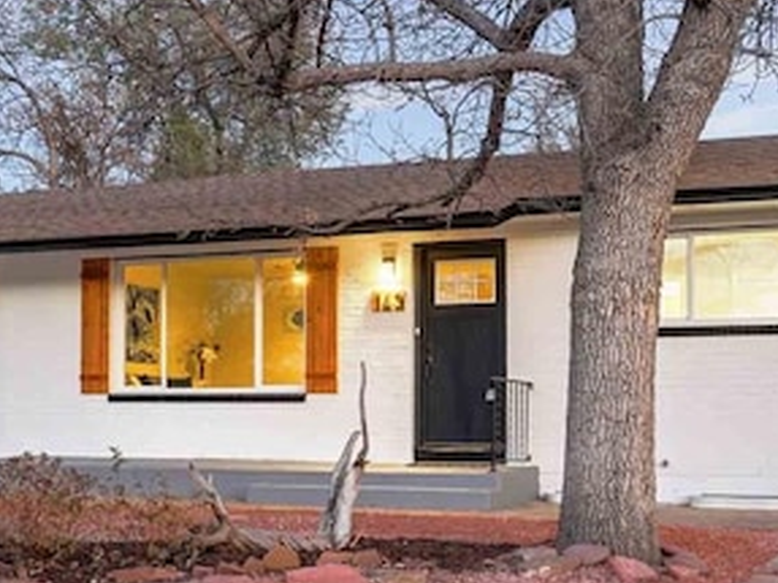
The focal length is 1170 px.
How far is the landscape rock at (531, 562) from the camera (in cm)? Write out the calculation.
Endpoints: (494, 562), (558, 559)
Physical size: about 35.3 cm
Size in pixels = sqrt((558 - 494)^2 + (562 - 559)^2) = 64 px
Depth = focal length * physical size / size in pixels = 1170 * 35.3 / 64 = 645.3 cm
